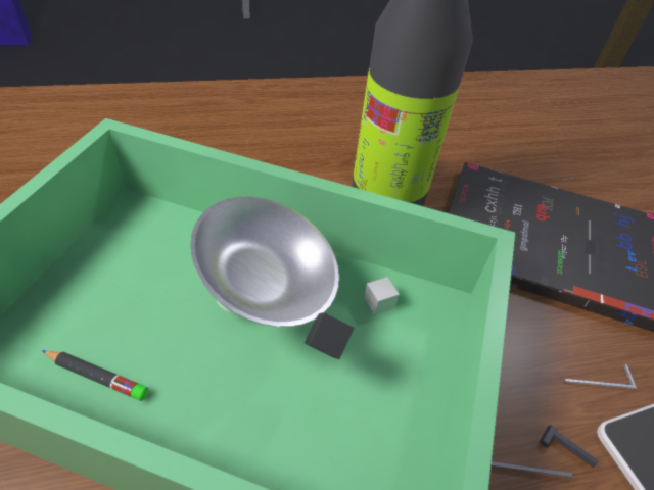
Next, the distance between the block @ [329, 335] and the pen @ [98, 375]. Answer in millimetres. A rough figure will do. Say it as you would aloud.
One hundred seventy-one millimetres
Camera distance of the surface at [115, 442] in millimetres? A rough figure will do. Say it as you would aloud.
Two hundred sixty-five millimetres
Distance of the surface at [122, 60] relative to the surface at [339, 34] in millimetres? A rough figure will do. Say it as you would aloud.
One thousand sixty-six millimetres
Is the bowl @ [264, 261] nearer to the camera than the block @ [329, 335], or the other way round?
The block
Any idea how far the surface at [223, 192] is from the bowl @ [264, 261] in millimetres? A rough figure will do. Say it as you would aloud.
One hundred six millimetres
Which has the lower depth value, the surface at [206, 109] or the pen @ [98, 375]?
The pen @ [98, 375]
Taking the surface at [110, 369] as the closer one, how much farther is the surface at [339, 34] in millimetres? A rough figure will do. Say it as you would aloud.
Two thousand one hundred seventy-seven millimetres
